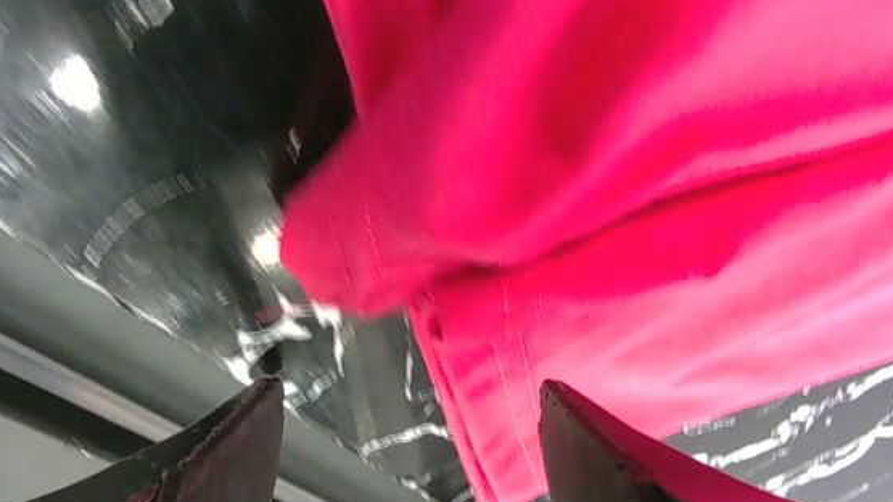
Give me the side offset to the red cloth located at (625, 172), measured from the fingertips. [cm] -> right: 3.9
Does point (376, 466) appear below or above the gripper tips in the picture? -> below
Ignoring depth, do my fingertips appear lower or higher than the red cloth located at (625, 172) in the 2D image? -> lower
